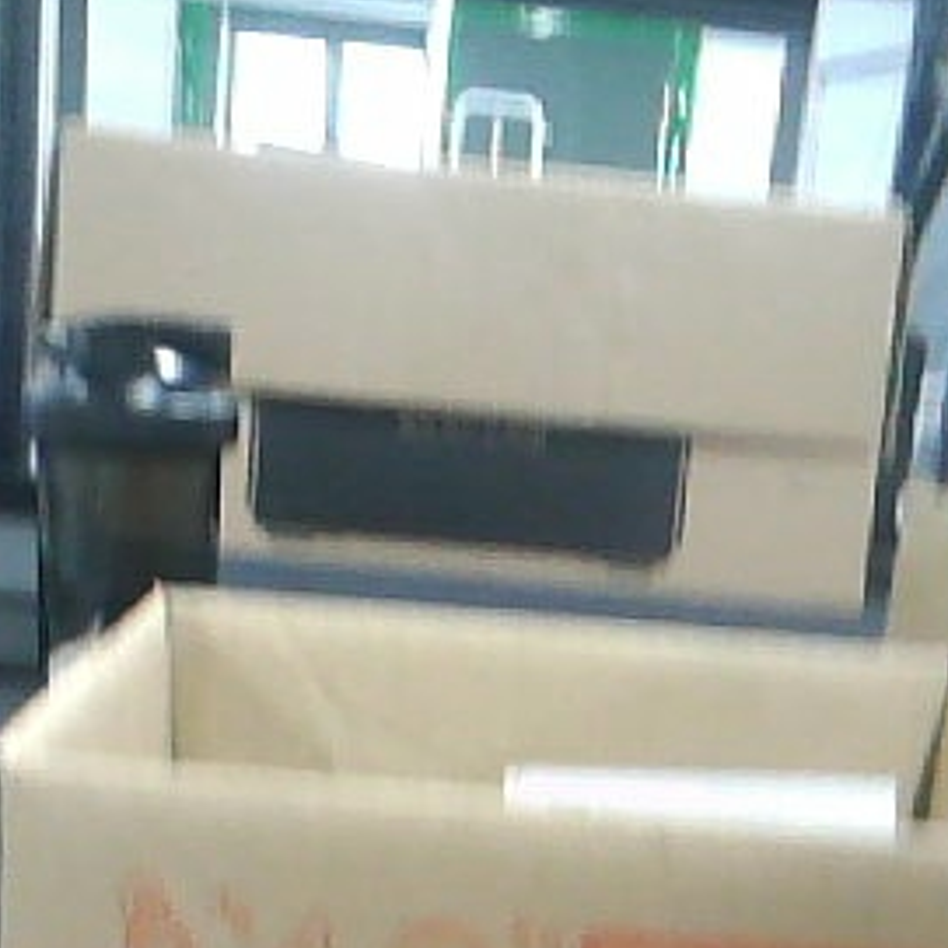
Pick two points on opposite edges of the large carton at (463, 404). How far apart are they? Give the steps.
Real size ~ 21.1 cm
Endpoints: (447, 576), (486, 179)
Size in the image = sqrt((486 - 447)**2 + (576 - 179)**2) = 399 px
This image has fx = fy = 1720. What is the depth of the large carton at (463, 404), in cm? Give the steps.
Depth = focal length * real size / size in the image = 1720 * 21.1 / 399 = 91.0 cm
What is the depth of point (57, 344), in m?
0.702
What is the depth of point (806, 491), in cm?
96.0
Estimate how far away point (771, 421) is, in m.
0.946
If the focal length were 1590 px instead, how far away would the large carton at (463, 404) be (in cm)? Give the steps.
Depth = focal length * real size / size in the image = 1590 * 21.1 / 399 = 84.1 cm
